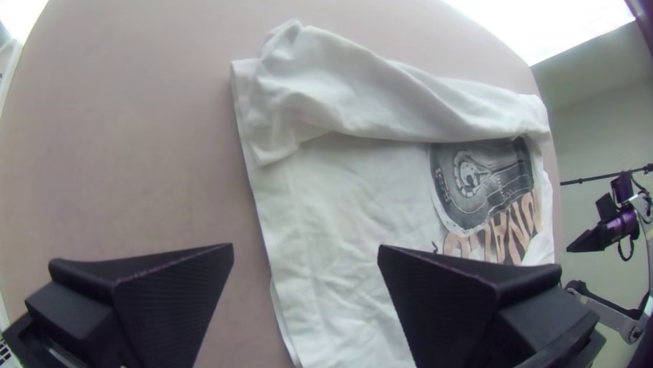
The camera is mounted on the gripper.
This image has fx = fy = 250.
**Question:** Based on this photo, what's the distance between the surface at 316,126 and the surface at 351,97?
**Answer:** 3.9 centimetres.

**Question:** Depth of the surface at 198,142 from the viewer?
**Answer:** 17.3 centimetres.

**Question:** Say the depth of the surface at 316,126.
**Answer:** 19.6 centimetres.

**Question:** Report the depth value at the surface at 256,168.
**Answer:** 18.6 centimetres.

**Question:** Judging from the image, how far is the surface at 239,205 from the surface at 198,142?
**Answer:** 6.0 centimetres.

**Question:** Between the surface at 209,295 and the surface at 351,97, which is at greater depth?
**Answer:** The surface at 351,97.

